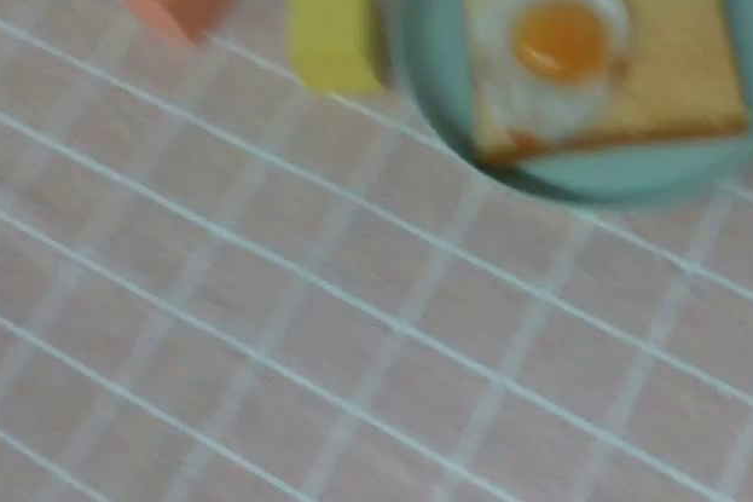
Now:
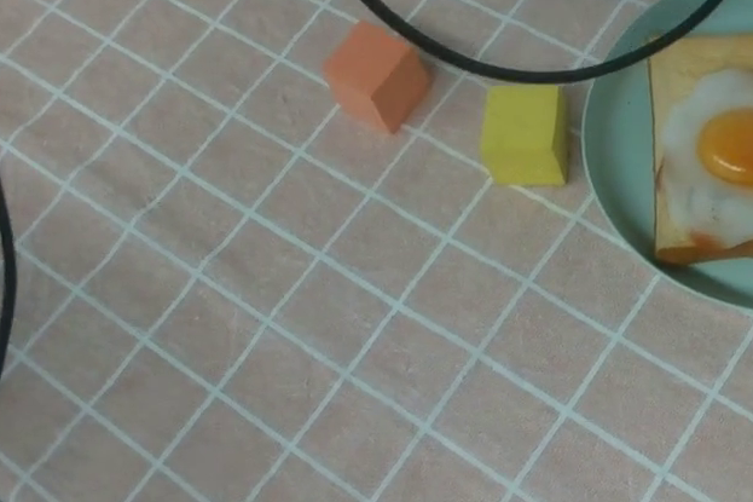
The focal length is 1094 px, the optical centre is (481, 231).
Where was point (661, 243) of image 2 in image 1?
[482, 144]
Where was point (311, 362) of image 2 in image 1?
[130, 297]
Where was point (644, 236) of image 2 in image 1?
[464, 138]
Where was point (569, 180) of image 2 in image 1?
[385, 84]
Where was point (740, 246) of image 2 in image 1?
[560, 142]
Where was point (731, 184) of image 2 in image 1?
[547, 78]
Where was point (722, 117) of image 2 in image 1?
[533, 9]
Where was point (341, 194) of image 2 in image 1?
[145, 114]
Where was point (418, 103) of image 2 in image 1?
[219, 9]
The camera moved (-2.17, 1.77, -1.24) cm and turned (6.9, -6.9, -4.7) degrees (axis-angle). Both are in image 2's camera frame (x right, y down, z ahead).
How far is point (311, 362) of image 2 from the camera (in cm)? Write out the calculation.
In image 1: (130, 297)
Lens distortion: small
With the camera's turn undone = (130, 297) rotated by (-6.9, 6.9, 4.7) degrees = (258, 403)
Disparity in x = 258 - 311 = -53 px
Pixels from centre = 258 - 481 = -223 px
Depth = (focal length * move right - pixels from centre * move ahead) / disparity = (1094 * (-2.17) - (-223) * (-1.24)) / (-53) = (-2373.98 - 276.52) / (-53) = -2650.5 / (-53) = 50.0 cm
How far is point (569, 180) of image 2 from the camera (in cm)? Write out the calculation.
In image 1: (385, 84)
Lens distortion: small
With the camera's turn undone = (385, 84) rotated by (-6.9, 6.9, 4.7) degrees = (524, 215)
Disparity in x = 524 - 569 = -45 px
Pixels from centre = 524 - 481 = 43 px
Depth = (focal length * move right - pixels from centre * move ahead) / disparity = (1094 * (-2.17) - 43 * (-1.24)) / (-45) = (-2373.98 - (-53.32)) / (-45) = -2320.66 / (-45) = 51.6 cm
